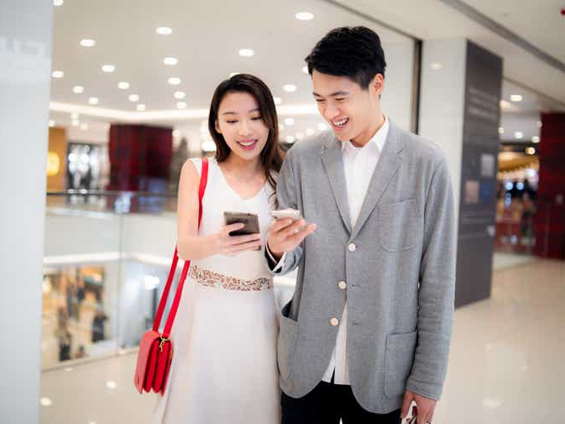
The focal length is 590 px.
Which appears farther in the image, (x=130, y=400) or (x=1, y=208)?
(x=130, y=400)

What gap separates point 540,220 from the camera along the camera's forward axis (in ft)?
45.7

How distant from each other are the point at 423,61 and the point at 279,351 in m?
6.09

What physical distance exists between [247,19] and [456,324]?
13.0 feet

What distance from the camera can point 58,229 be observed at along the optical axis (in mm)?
5454

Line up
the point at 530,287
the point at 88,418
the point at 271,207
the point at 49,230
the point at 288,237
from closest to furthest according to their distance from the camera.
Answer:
1. the point at 288,237
2. the point at 271,207
3. the point at 88,418
4. the point at 49,230
5. the point at 530,287

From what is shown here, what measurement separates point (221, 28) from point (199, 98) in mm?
1115

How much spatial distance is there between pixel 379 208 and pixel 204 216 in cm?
64

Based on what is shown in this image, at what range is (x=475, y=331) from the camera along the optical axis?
6.22 metres

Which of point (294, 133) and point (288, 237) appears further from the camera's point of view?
point (294, 133)

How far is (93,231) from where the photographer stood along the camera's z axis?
5883 millimetres

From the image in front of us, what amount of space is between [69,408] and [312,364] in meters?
2.61

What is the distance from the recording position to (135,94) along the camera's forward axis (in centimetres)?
762

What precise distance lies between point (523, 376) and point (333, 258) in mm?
3819

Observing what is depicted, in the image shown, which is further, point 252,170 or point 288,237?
point 252,170

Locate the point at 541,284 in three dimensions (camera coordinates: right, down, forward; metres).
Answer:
(4.25, 1.19, 9.74)

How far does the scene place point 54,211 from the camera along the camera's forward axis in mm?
4875

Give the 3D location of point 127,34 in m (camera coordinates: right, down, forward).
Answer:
(-1.61, -1.84, 6.07)

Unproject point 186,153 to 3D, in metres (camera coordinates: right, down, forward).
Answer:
(-1.53, -0.93, 9.39)

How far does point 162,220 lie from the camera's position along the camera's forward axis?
7.13 metres

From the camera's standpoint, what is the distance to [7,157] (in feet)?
7.56

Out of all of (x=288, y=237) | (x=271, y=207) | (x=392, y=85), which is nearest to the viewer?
(x=288, y=237)

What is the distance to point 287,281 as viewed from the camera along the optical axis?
16.9 feet
